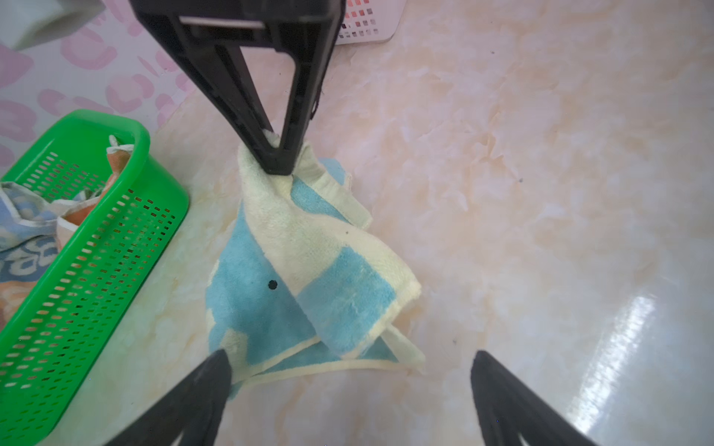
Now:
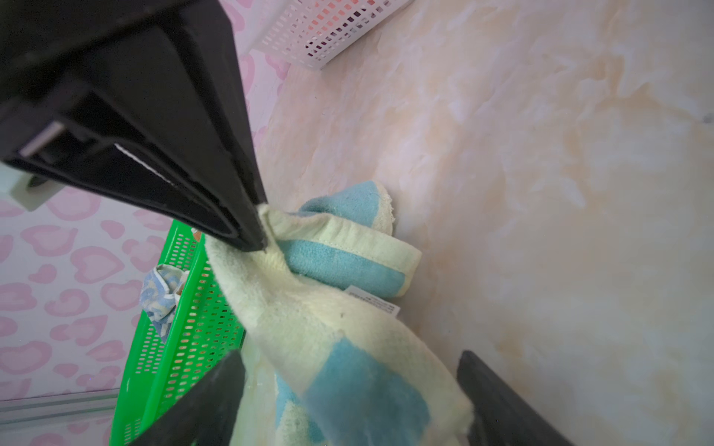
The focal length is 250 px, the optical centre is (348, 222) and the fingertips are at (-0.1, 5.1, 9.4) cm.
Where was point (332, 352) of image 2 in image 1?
[340, 253]
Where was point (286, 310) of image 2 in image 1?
[307, 222]
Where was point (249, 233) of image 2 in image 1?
[289, 157]
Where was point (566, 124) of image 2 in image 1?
[465, 163]
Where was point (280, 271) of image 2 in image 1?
[288, 199]
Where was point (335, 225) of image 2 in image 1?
[326, 179]
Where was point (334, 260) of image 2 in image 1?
[319, 205]
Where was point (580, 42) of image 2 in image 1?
[479, 121]
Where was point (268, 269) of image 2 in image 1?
[281, 194]
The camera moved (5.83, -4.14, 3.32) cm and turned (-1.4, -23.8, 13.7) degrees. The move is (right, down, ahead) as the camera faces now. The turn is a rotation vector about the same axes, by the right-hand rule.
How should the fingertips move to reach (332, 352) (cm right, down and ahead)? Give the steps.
In image 1: (340, 253)
Lens distortion: small
Without the rotation = (340, 253) rotated by (1.4, 23.8, -13.7) degrees = (455, 237)
Disparity in x = 455 - 332 = 123 px
Pixels from centre = 455 - 348 = 107 px
Depth = (focal length · move right - pixels from centre · move ahead) / disparity = (250 · 5.83 - 107 · 3.32) / 123 = (1457.5 - 355.24) / 123 = 1102.26 / 123 = 9.0 cm
Right of the camera ≈ -0.6 cm
Down from the camera ≈ 4.3 cm
From the fingertips = (right, down, depth) - fingertips = (-0.6, 4.3, 9.0) - (-0.1, 5.1, 9.4) = (-0.5, -0.8, -0.4) cm
Is that point where the fingertips would close? yes
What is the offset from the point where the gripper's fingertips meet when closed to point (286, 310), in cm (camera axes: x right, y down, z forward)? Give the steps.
In image 1: (307, 222)
Lens distortion: small
Without the rotation = (307, 222) rotated by (1.4, 23.8, -13.7) degrees = (412, 213)
Disparity in x = 412 - 286 = 126 px
Pixels from centre = 412 - 348 = 64 px
Depth = (focal length · move right - pixels from centre · move ahead) / disparity = (250 · 5.83 - 64 · 3.32) / 126 = (1457.5 - 212.48) / 126 = 1245.02 / 126 = 9.9 cm
Right of the camera ≈ -2.4 cm
Down from the camera ≈ 3.3 cm
From the fingertips = (right, down, depth) - fingertips = (-2.4, 3.3, 9.9) - (-0.1, 5.1, 9.4) = (-2.3, -1.8, 0.5) cm
Is that point where the fingertips would close? maybe
